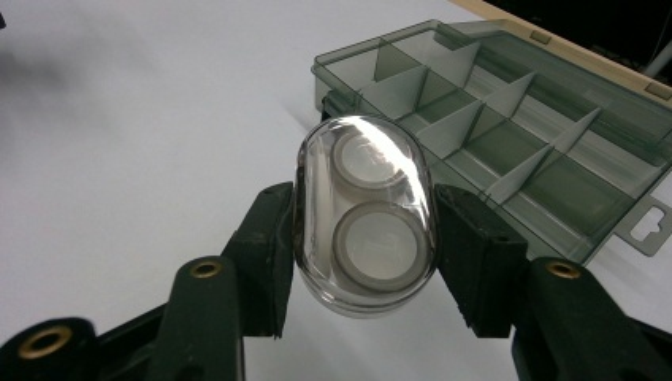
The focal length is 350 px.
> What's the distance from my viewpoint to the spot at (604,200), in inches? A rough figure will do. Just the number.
7
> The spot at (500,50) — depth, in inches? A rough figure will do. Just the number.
13
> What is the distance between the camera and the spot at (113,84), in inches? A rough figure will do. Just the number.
11
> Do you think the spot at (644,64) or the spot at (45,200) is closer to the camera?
spot at (45,200)
